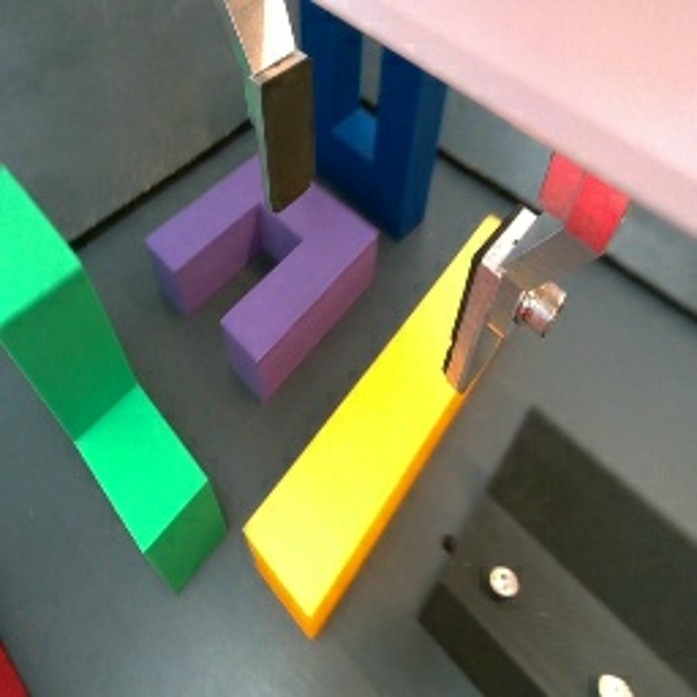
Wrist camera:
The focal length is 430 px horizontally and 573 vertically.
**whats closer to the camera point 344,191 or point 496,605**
point 496,605

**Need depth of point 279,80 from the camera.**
about 123 millimeters

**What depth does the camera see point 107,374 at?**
about 172 millimeters

